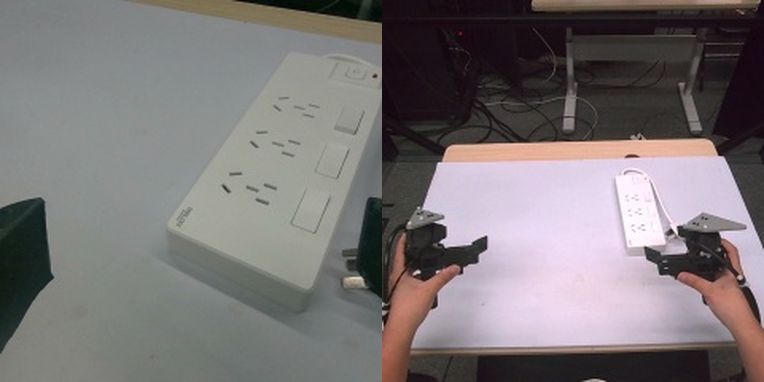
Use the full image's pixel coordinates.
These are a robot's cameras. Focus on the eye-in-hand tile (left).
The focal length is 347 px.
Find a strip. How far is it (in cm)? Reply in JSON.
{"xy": [279, 174], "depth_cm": 21.6}
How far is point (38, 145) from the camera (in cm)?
29.8
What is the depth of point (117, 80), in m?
0.35
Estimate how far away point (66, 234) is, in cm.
23.4
